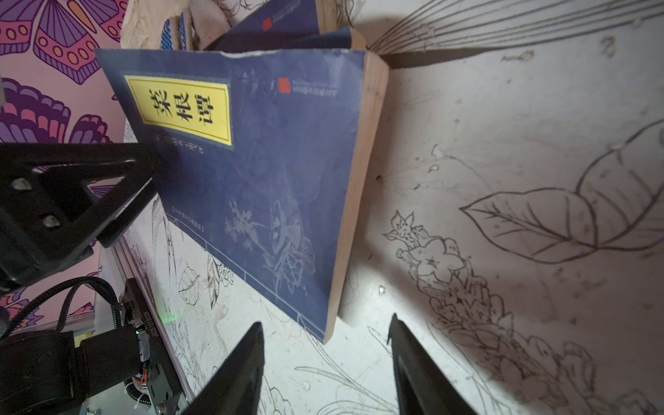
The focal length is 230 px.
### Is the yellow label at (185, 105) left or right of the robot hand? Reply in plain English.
To bring the tool in line with the yellow label at (185, 105), nudge it left.

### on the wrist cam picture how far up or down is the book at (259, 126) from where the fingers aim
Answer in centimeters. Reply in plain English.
To bring the jaws onto the book at (259, 126) vertically in the wrist view, the gripper should travel 6.7 cm up.

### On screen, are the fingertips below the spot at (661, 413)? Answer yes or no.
No.

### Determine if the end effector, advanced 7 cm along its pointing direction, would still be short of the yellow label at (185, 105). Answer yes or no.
yes

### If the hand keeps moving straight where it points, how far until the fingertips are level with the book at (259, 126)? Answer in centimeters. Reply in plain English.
The axial distance from the jaws to the book at (259, 126) is 5.8 cm.

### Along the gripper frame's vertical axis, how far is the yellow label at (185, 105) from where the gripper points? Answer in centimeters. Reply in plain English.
In the wrist camera image, the vertical offset of the yellow label at (185, 105) from the gripper's pointing line is 7.2 cm up.

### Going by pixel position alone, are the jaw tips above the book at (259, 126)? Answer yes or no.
No.

